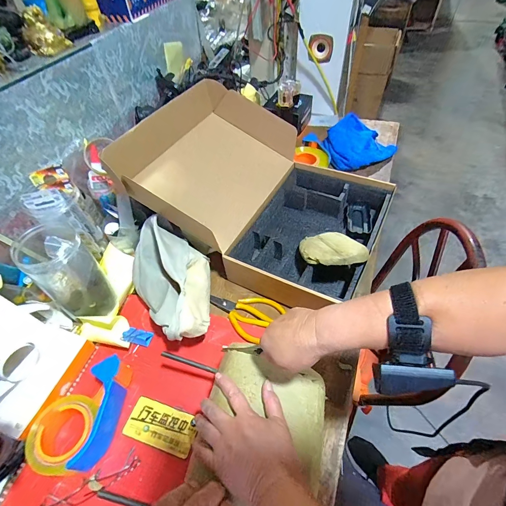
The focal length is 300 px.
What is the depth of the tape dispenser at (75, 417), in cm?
46.3
